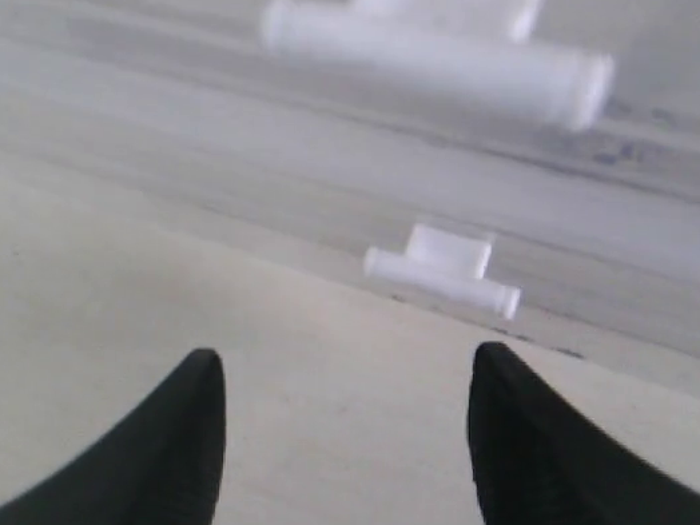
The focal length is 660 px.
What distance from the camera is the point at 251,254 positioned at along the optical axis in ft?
0.56

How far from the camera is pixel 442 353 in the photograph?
0.15 metres

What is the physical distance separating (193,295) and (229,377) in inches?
0.92

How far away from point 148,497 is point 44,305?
0.12m

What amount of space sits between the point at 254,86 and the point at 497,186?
0.04m

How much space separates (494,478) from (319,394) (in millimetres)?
60

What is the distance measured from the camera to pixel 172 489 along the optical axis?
9.0cm

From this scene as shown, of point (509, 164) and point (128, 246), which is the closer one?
point (509, 164)

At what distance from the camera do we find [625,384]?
146mm

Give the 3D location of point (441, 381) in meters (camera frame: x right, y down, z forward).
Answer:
(0.021, 0.027, 0.153)

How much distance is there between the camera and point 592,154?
81 mm

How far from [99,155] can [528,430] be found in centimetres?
14.5

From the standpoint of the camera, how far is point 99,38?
0.10m

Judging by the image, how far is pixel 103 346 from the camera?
6.72 inches

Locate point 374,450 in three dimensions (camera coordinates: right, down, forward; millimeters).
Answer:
(6, 42, 152)

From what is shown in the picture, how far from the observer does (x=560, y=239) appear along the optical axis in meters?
0.09

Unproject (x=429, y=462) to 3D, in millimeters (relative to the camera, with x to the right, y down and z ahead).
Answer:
(17, 44, 149)

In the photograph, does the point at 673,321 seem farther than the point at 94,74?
Yes

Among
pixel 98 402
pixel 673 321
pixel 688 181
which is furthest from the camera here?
pixel 98 402

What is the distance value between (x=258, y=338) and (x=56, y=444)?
0.182 feet

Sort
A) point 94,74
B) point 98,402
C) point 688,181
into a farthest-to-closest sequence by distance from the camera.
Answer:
point 98,402
point 94,74
point 688,181

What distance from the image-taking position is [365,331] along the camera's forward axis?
16.0cm

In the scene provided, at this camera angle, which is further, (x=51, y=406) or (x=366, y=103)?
(x=51, y=406)
